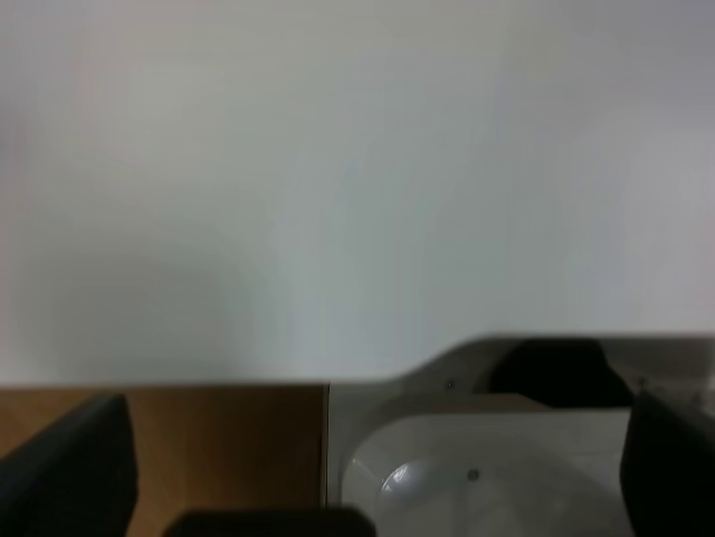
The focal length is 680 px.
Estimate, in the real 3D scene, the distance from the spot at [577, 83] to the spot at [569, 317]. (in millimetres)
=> Roughly 113 millimetres in a straight line.
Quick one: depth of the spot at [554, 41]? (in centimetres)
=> Estimated at 30.9 centimetres.
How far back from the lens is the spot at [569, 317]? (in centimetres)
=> 34.2 centimetres or so.
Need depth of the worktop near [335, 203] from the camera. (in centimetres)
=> The camera is 31.7 centimetres from the worktop near [335, 203].
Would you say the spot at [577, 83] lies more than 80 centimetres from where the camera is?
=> no
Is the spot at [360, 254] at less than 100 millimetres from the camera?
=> no
